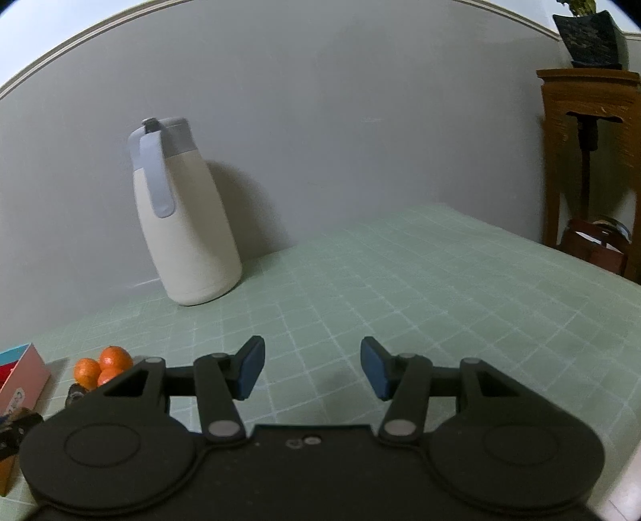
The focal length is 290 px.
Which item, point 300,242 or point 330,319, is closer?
point 330,319

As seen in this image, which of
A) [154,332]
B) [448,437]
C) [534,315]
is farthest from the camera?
[154,332]

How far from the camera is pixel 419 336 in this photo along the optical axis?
25.8 centimetres

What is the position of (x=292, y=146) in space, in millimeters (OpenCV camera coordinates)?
(-36, -221, 488)

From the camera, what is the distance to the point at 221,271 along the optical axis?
407mm

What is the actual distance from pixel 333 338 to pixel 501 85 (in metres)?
0.758

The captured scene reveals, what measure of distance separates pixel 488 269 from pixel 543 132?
27.10 inches

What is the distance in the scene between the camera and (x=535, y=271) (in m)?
0.297

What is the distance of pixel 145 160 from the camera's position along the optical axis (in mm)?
288

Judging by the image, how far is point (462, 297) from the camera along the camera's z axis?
0.293m

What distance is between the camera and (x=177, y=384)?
0.288ft

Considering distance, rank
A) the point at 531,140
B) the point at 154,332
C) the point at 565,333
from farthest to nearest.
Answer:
1. the point at 531,140
2. the point at 154,332
3. the point at 565,333

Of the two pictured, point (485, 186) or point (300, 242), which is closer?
point (300, 242)

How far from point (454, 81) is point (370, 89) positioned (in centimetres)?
22.2

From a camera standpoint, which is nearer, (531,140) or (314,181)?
(314,181)

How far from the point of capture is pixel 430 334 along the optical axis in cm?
25.6

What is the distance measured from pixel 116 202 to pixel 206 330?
0.311 meters

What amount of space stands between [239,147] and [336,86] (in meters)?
0.209

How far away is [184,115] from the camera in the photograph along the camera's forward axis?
42.0 centimetres

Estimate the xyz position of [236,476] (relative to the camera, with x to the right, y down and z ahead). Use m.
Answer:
(-0.014, 0.036, 0.043)

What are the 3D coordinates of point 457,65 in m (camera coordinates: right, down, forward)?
(0.329, -0.472, 0.495)

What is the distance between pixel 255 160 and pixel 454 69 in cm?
49.3

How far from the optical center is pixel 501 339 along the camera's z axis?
22.1 centimetres
